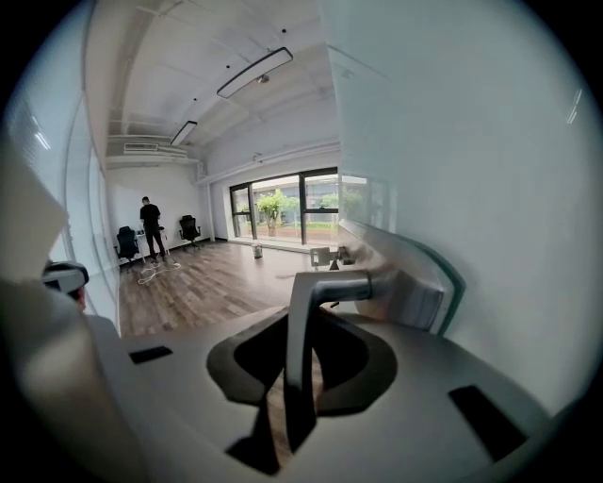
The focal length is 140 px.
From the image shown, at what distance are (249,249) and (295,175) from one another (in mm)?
2231

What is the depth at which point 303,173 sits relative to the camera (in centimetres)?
309.2

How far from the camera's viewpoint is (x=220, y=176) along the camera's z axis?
3.583 m

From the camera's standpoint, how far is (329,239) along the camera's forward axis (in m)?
3.232

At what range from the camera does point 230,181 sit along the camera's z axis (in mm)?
4099

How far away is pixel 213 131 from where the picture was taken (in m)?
3.130

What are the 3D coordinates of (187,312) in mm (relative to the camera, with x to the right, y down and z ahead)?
(-1366, 913, 1319)

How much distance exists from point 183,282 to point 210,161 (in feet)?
13.307

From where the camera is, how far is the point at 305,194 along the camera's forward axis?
3255 millimetres

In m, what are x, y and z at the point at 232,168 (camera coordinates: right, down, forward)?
(-1.718, -1.730, 3.177)

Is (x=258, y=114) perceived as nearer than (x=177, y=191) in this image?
Yes

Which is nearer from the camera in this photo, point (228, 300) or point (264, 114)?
point (228, 300)

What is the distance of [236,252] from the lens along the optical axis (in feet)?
11.434

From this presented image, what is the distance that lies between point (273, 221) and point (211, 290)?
97.85 inches

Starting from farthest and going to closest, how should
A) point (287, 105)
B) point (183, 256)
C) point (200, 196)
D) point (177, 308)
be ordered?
point (200, 196) > point (183, 256) > point (287, 105) > point (177, 308)

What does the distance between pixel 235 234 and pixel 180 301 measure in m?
3.442

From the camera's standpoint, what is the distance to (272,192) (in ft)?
12.160

